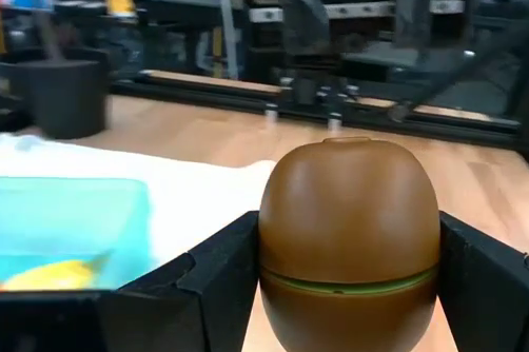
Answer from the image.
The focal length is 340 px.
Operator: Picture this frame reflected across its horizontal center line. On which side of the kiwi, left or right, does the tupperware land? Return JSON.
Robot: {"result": "left"}
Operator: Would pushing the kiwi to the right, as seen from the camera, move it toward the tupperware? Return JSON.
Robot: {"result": "no"}
